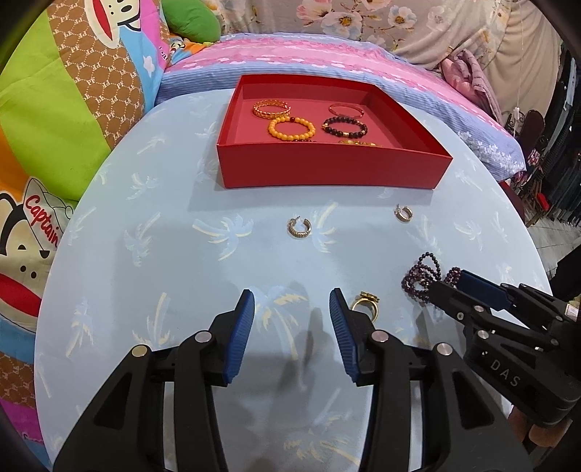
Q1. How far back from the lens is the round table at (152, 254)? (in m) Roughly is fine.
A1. 0.16 m

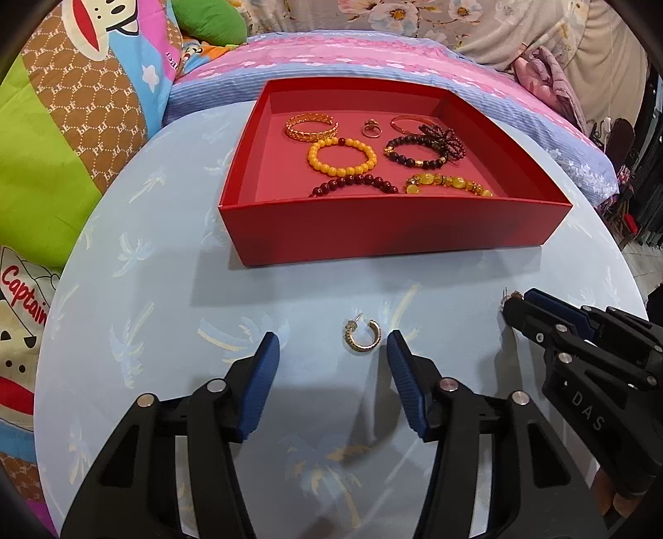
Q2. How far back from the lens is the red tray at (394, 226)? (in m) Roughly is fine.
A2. 0.13 m

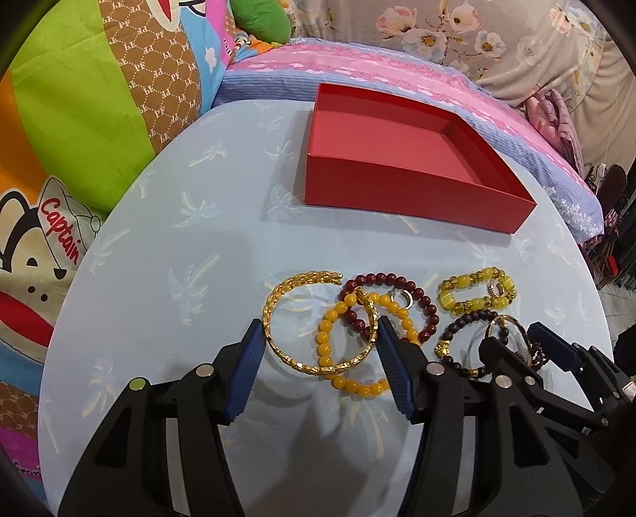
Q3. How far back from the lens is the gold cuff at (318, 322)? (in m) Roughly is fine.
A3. 0.15 m

